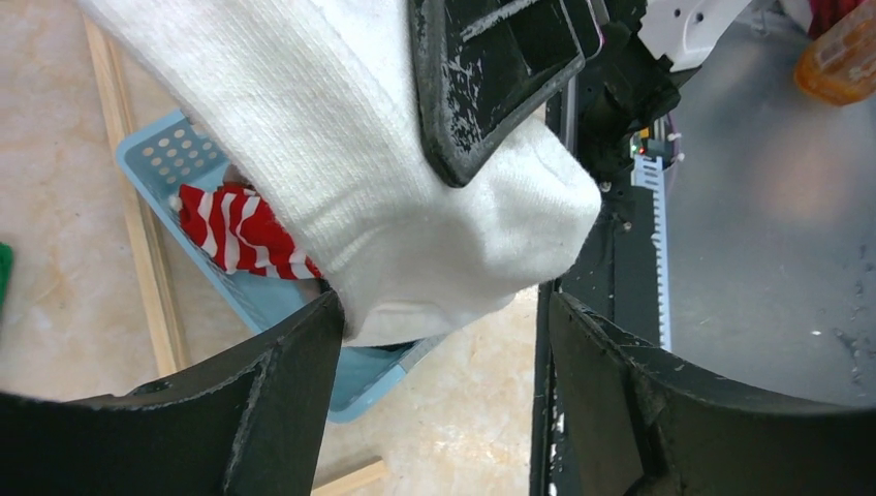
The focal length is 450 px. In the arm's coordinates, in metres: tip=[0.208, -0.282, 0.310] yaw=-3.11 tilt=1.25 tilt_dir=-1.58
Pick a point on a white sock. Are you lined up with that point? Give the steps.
White sock: at (284, 71)
Going straight down, the gripper lands at: (445, 306)
Offset right in the image ~ -0.040 m
Offset up in the image ~ 0.023 m
Image right, in the arm's axes = (cos(yaw), sin(yaw)) = (cos(-3.11), sin(-3.11)) = (-1.000, -0.032)
Image up, in the arm's axes = (-sin(yaw), cos(yaw)) = (0.032, -1.000)
Move = offset right * image right + offset up * image up = -0.040 * (-1.000, -0.032) + 0.023 * (0.032, -1.000) = (0.041, -0.022) m
Goal = tip + move = (0.208, -0.282) + (0.041, -0.022) = (0.249, -0.304) m
Distance to move = sqrt(0.041**2 + (-0.022)**2) = 0.047 m
Lined up (within 0.02 m)? 0.047 >= 0.02, so no
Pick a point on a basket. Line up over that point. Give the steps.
Basket: at (168, 155)
Going straight down, the gripper lands at: (445, 306)
Offset right in the image ~ -0.222 m
Offset up in the image ~ 0.185 m
Image right, in the arm's axes = (cos(yaw), sin(yaw)) = (cos(-3.11), sin(-3.11)) = (-1.000, -0.032)
Image up, in the arm's axes = (-sin(yaw), cos(yaw)) = (0.032, -1.000)
Move = offset right * image right + offset up * image up = -0.222 * (-1.000, -0.032) + 0.185 * (0.032, -1.000) = (0.228, -0.178) m
Goal = tip + move = (0.208, -0.282) + (0.228, -0.178) = (0.436, -0.460) m
Distance to move = sqrt(0.228**2 + (-0.178)**2) = 0.289 m
Already lined up (within 0.02 m)? 0.289 >= 0.02, so no
